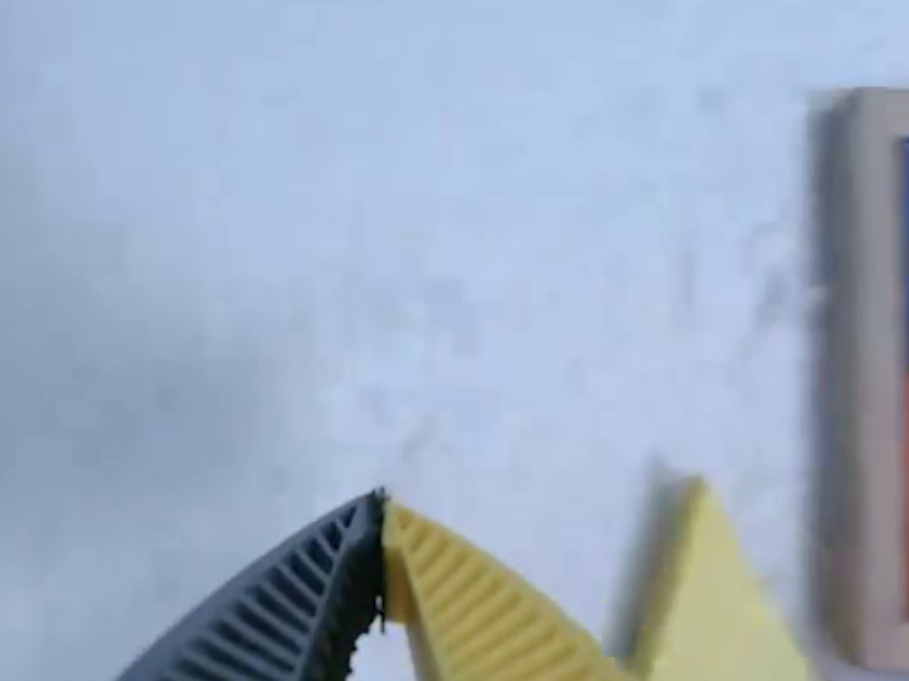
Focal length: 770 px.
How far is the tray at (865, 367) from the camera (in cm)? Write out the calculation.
Physical size ≈ 12.1 cm
Edges: (895, 89), (895, 666)
Apparent size = 666 - 89 = 577 px
Depth = focal length * physical size / apparent size = 770 * 12.1 / 577 = 16.1 cm
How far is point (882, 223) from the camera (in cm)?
16.3
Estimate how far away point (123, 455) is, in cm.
16.0
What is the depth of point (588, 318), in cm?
16.2
